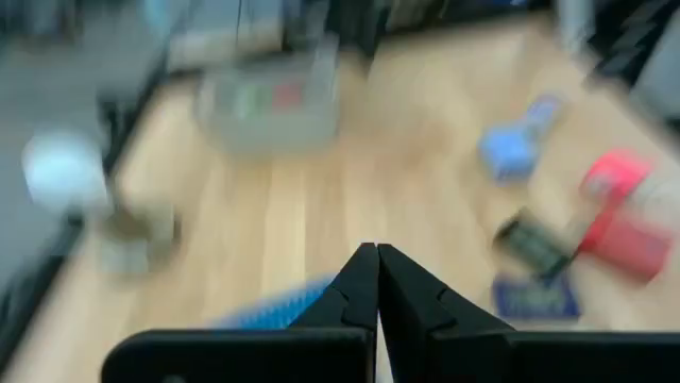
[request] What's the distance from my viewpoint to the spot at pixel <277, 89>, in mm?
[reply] 533mm
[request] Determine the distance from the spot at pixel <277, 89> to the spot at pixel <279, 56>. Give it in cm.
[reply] 14.6cm
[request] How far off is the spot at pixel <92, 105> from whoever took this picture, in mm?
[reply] 2422mm
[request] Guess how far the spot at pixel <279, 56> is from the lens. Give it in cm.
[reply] 64.2cm
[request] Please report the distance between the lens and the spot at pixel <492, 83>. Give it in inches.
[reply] 20.0in
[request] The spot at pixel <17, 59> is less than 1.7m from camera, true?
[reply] No
